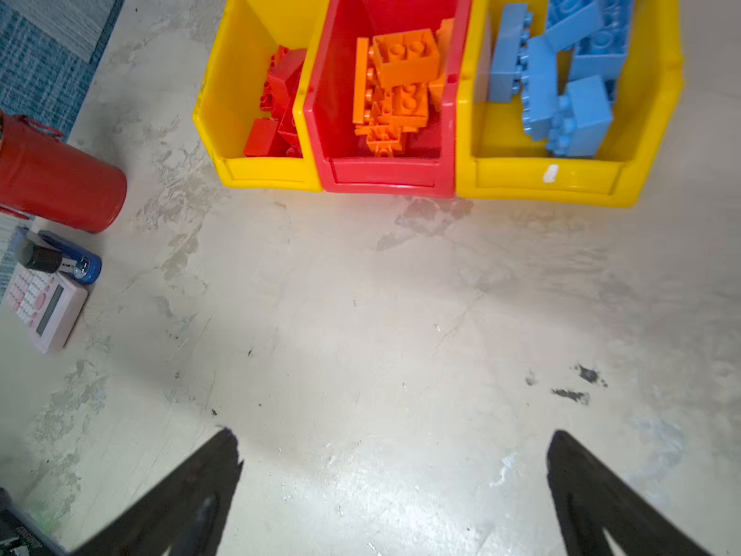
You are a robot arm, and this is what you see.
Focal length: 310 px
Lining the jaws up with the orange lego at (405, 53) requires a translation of 8 millimetres right and 126 millimetres up.
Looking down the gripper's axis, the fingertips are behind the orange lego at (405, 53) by 243 millimetres.
